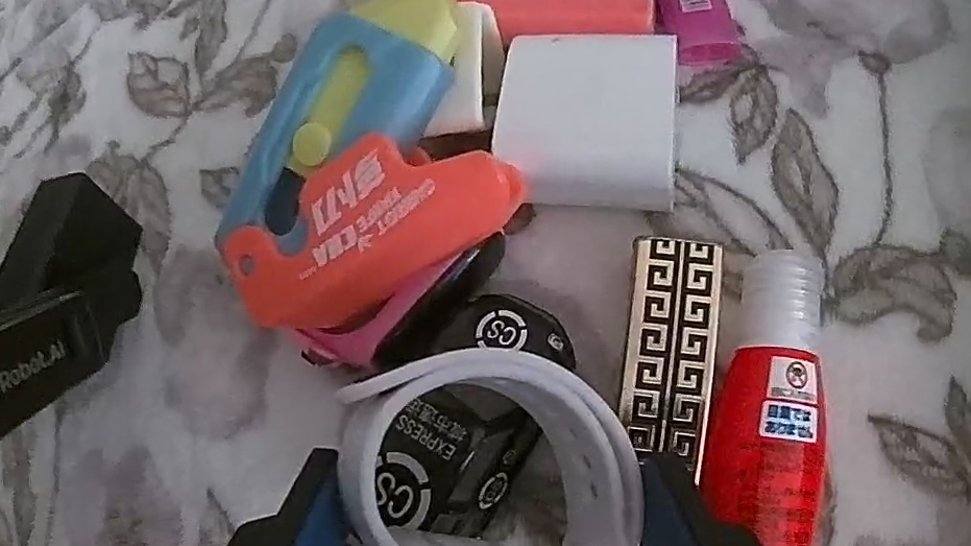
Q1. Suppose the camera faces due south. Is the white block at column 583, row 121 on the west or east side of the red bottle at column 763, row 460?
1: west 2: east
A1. 2

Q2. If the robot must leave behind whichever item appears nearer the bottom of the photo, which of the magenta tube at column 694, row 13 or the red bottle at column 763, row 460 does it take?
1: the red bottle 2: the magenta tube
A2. 2

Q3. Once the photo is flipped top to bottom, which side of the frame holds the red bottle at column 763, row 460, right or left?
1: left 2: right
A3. 2

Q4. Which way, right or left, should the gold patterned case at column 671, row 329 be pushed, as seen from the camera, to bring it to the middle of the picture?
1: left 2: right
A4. 1

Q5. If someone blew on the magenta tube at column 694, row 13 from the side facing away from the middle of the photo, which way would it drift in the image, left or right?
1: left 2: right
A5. 1

